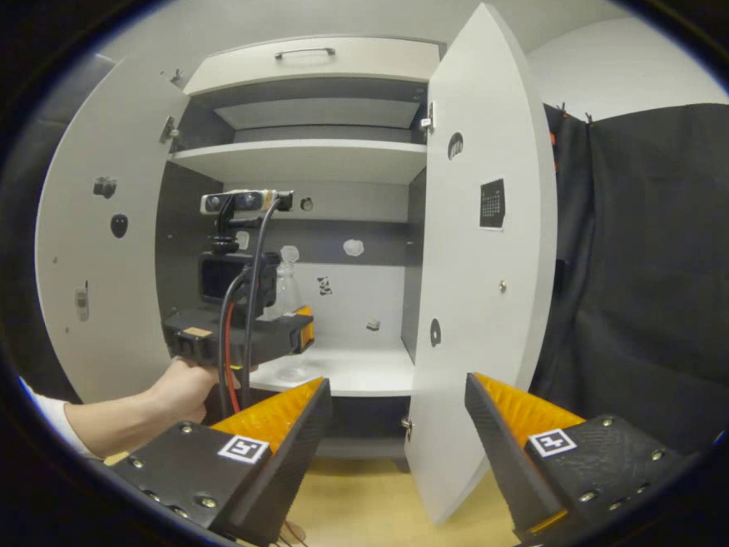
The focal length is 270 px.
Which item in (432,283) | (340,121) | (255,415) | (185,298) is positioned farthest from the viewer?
(340,121)

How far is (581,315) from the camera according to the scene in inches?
28.01

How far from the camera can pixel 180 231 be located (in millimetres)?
431

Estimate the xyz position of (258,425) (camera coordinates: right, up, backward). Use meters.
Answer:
(-0.048, -0.074, -0.091)

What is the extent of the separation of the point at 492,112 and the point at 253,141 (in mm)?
622

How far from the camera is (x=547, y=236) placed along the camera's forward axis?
12.6cm

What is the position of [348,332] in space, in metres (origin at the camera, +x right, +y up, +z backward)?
(-0.043, -0.168, -0.651)

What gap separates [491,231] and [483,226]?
0.015 metres

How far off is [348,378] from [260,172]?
503 mm

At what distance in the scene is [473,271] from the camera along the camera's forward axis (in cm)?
22.0

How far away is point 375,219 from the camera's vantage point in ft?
2.014

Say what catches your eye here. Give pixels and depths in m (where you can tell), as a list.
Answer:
- bottle [288,284]: 0.444 m
- wooden floor [367,504]
- handle [304,51]

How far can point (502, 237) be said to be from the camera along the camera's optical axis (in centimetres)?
17.1

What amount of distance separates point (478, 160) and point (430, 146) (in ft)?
0.582

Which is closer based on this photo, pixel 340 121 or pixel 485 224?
pixel 485 224

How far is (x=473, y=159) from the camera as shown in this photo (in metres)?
0.210

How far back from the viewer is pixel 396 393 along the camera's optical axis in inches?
15.43

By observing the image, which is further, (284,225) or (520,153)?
(284,225)
